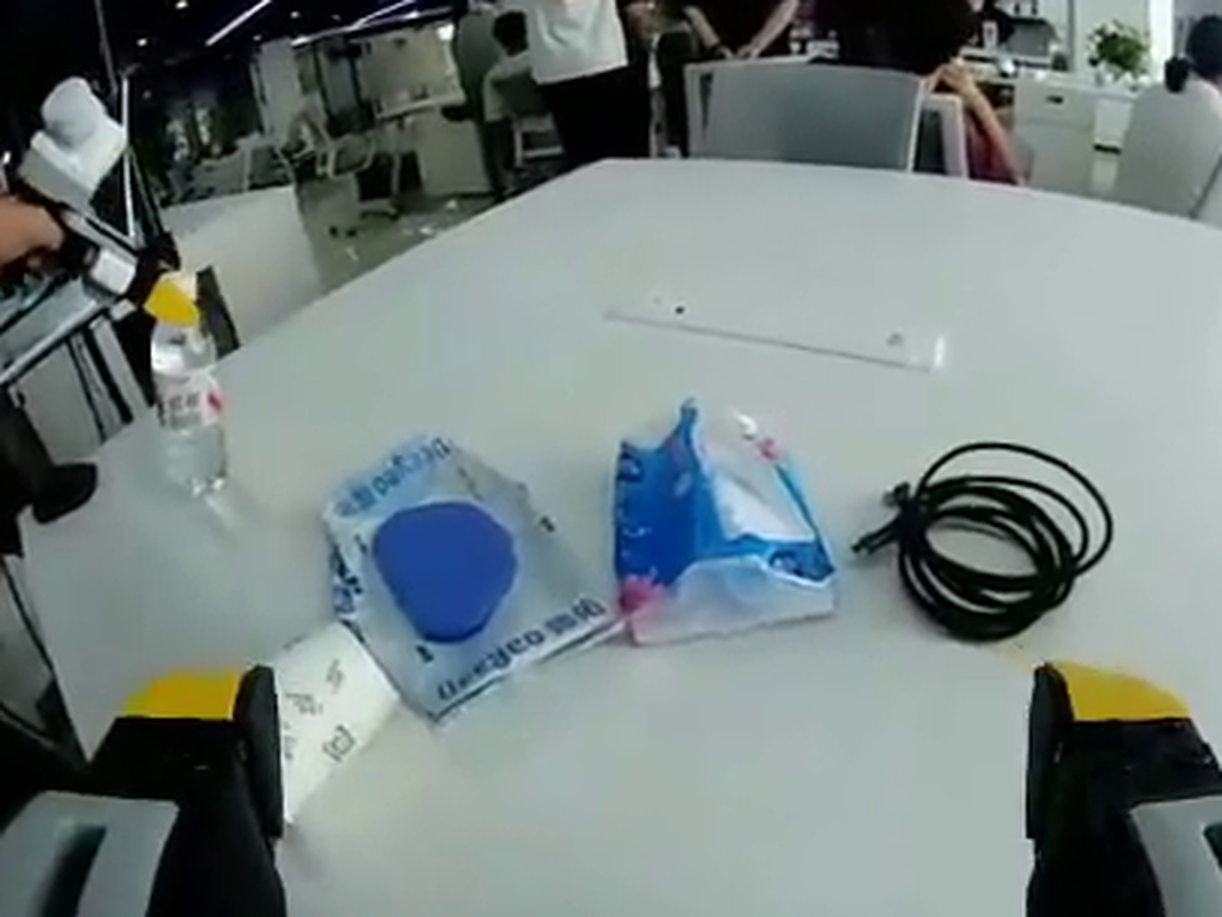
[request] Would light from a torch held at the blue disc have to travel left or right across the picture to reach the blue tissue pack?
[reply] right
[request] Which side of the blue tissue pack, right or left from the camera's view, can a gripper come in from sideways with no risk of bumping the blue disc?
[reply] right
